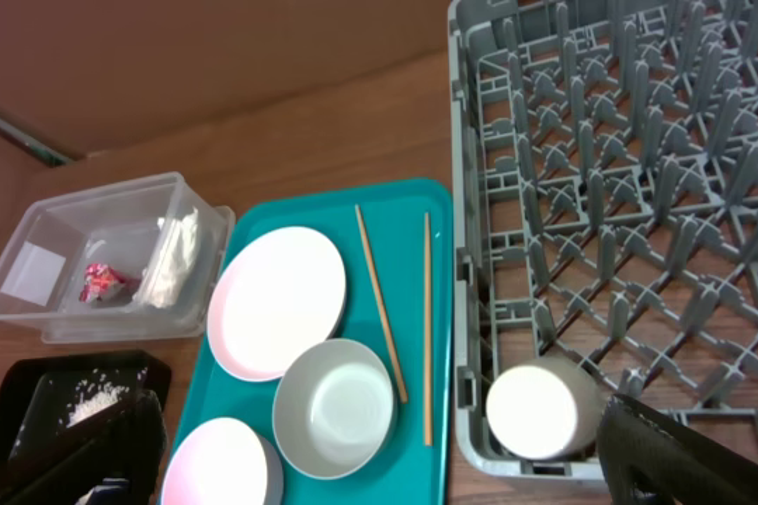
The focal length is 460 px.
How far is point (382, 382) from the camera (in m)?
0.436
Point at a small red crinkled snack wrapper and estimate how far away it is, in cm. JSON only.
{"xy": [107, 281], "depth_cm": 64.0}
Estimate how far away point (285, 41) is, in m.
0.627
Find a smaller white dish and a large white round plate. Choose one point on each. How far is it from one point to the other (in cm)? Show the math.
Smaller white dish: at (334, 400), depth: about 45.1 cm
Large white round plate: at (278, 296), depth: about 53.8 cm
Gap in the image plane: about 12.0 cm
Depth gap = 53.8 - 45.1 = 8.7 cm
Distance = sqrt(gap in the image plane^2 + depth gap^2) = sqrt(12.0^2 + 8.7^2) = 14.8 cm
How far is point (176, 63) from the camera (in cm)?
67.8
